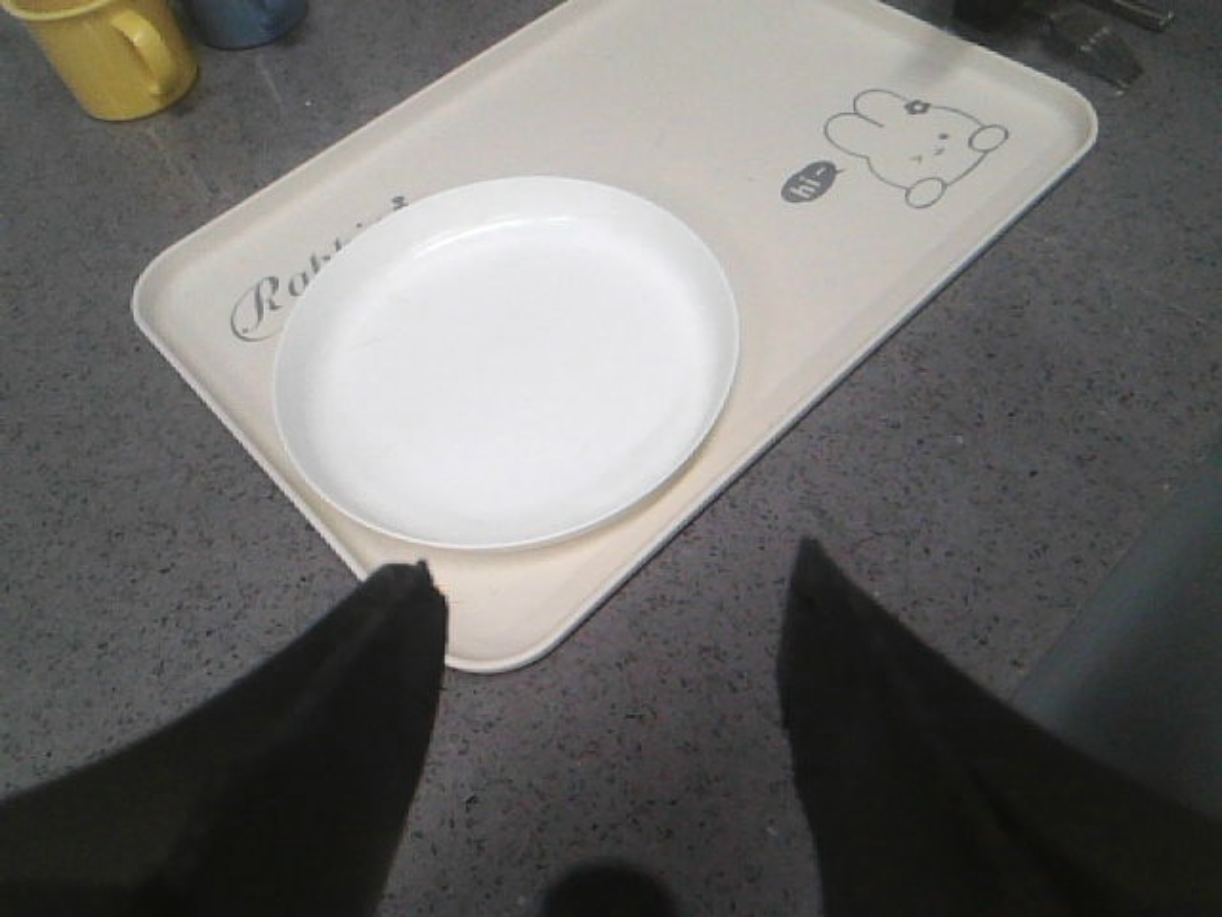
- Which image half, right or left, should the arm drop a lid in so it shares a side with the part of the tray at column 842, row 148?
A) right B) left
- A
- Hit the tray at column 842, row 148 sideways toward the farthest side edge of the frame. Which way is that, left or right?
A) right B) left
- B
